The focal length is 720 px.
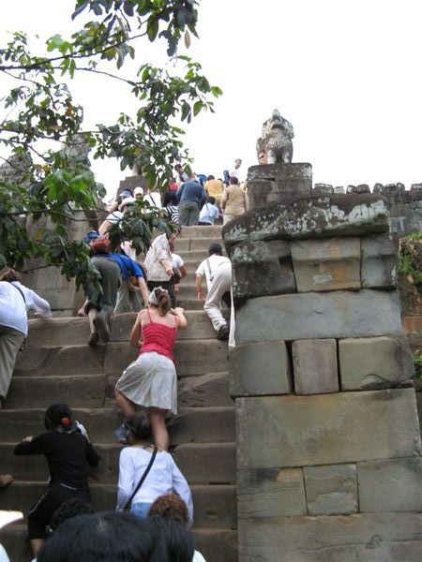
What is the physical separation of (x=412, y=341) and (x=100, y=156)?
374 centimetres

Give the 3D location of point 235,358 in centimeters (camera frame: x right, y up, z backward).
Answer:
(16, -51, -471)

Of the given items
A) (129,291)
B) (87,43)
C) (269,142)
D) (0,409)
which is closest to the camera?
(87,43)

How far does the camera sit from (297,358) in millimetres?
4617

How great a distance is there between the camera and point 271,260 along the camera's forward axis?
15.6ft

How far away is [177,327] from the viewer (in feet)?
22.1

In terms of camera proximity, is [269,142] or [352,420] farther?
[269,142]

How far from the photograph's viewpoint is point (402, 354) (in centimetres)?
454

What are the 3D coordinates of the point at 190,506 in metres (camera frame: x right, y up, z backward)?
(-0.14, -1.56, -4.96)

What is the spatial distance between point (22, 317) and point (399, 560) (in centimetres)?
414

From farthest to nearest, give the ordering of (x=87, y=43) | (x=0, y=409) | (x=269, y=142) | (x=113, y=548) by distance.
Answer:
(x=269, y=142), (x=0, y=409), (x=87, y=43), (x=113, y=548)

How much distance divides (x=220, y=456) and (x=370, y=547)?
1.76 m

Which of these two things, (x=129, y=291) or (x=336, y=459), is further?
(x=129, y=291)

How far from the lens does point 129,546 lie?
1.68m

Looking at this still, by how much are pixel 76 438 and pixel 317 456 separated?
189cm

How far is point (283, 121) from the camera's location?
1379 centimetres

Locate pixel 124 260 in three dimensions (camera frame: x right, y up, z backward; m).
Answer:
(-0.98, 0.23, -8.05)

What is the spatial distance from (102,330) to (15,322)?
1.04 m

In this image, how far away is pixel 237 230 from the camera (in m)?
4.88

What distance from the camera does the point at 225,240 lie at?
16.2 feet

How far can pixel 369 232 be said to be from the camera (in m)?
4.72

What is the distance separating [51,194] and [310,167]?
827 centimetres
